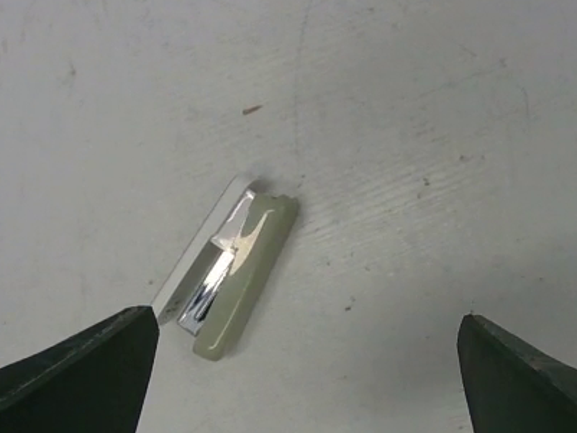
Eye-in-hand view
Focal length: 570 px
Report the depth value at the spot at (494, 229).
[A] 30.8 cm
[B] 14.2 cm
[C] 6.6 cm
[A]
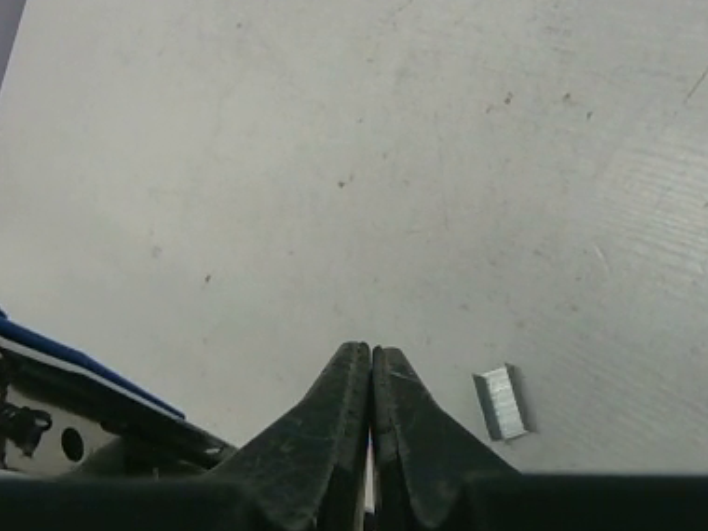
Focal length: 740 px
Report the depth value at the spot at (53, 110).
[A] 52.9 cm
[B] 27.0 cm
[A]
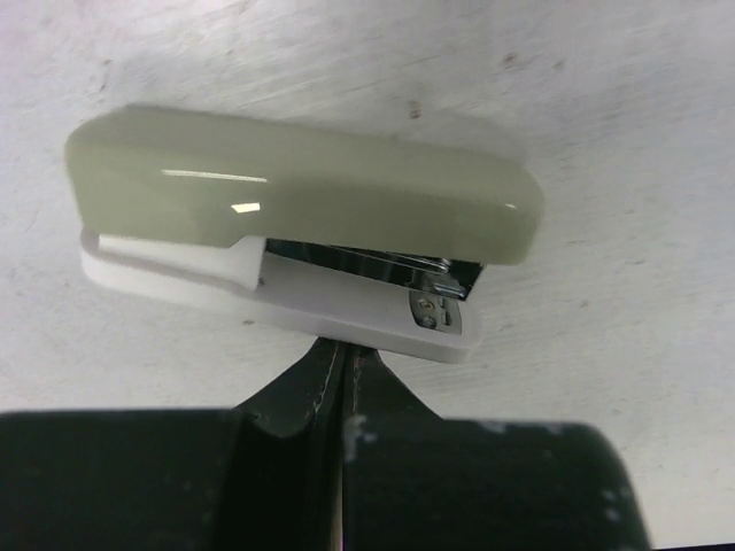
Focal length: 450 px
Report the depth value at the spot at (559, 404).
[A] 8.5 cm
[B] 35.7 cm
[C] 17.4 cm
[C]
